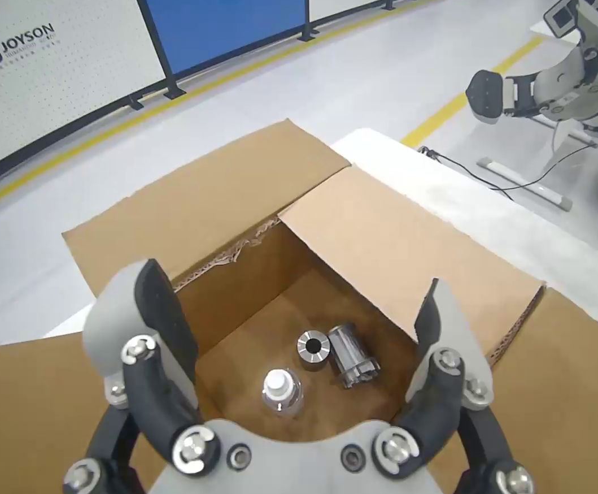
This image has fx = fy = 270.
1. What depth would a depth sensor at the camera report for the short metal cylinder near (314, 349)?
32.0 centimetres
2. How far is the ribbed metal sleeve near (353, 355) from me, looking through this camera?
30.6 centimetres
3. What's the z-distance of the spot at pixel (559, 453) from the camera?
14.7 centimetres
